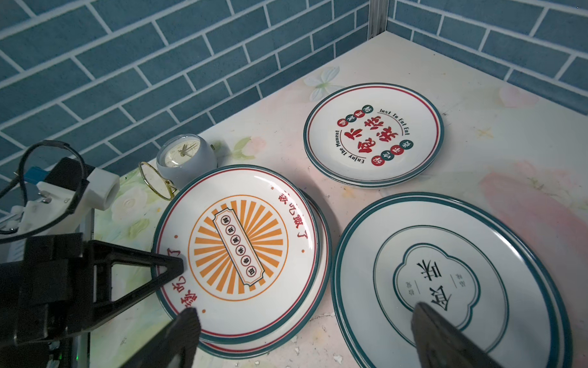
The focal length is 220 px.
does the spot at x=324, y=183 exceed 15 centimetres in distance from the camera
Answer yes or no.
yes
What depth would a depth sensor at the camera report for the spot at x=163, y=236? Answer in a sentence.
The spot at x=163, y=236 appears at a camera distance of 25.5 centimetres.
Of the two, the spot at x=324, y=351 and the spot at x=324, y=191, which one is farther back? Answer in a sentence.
Of the pair the spot at x=324, y=351 and the spot at x=324, y=191, the one farther out is the spot at x=324, y=191.
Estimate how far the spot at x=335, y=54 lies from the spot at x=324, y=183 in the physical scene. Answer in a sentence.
As the crow flies, the spot at x=324, y=183 to the spot at x=335, y=54 is 40.4 centimetres.
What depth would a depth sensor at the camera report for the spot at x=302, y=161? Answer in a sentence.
From the lens, the spot at x=302, y=161 is about 36.0 centimetres away.
